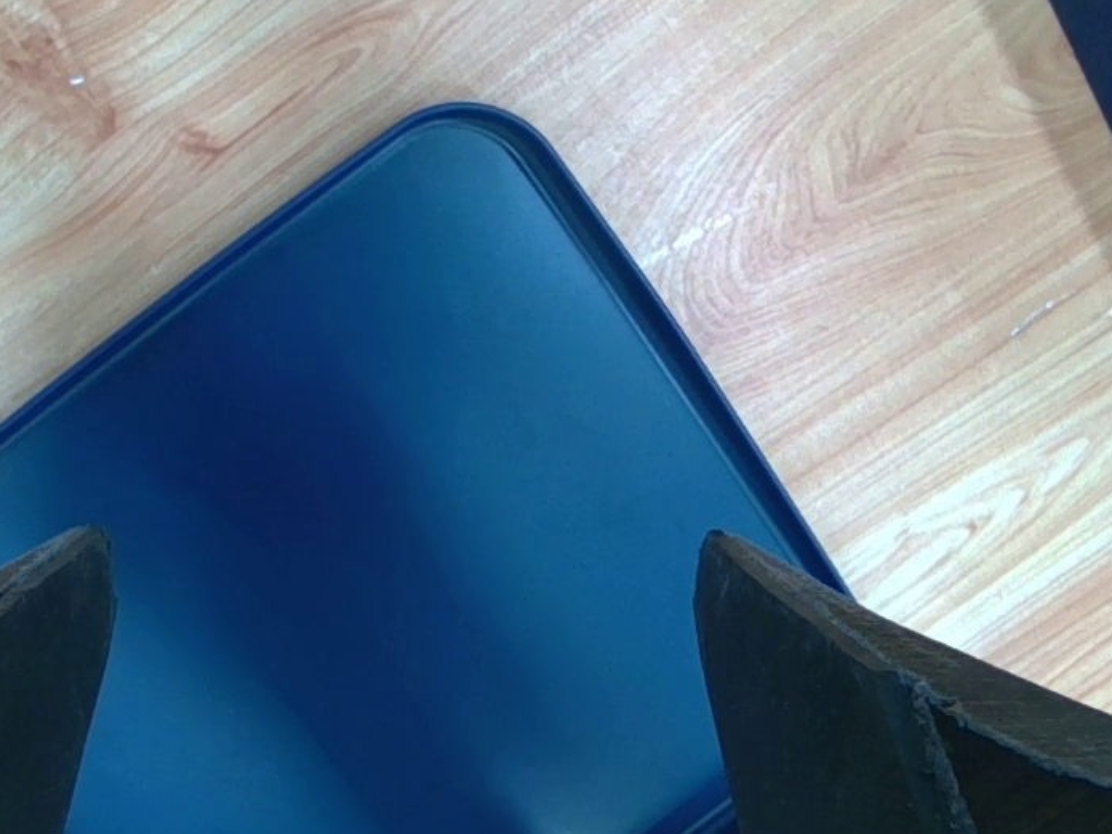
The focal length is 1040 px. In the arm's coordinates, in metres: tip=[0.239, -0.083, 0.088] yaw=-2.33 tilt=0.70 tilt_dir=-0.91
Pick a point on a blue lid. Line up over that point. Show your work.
Blue lid: pixel (404, 455)
Where the gripper would land: (361, 449)
Error right in the image: about 0.010 m
Error up in the image: about -0.002 m
Image right, in the arm's axes = (cos(yaw), sin(yaw)) = (cos(-2.33), sin(-2.33)) = (-0.688, -0.725)
Image up, in the arm's axes = (-sin(yaw), cos(yaw)) = (0.725, -0.688)
Move = error right * image right + error up * image up = 0.010 * (-0.688, -0.725) + (-0.002) * (0.725, -0.688) = (-0.008, -0.006) m
Goal = tip + move = (0.239, -0.083) + (-0.008, -0.006) = (0.231, -0.089) m
Length of the move = sqrt((-0.008)^2 + (-0.006)^2) = 0.010 m
Lined up to begin with (within 0.02 m)? 0.010 < 0.02, so yes
